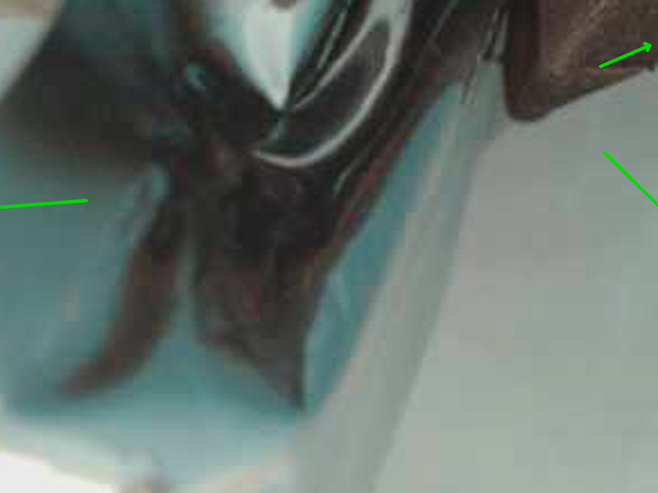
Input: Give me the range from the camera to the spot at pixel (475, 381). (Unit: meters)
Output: Around 0.185 meters
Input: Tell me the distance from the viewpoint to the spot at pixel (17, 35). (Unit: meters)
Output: Around 0.178 meters
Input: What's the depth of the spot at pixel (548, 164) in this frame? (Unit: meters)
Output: Around 0.169 meters
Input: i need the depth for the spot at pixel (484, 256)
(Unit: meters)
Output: Around 0.176 meters
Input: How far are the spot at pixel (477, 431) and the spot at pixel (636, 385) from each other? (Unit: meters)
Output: Around 0.022 meters
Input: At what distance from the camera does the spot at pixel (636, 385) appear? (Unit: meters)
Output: Around 0.183 meters
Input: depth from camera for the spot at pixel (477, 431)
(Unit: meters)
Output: Around 0.189 meters
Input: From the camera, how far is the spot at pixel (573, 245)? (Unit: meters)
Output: Around 0.174 meters
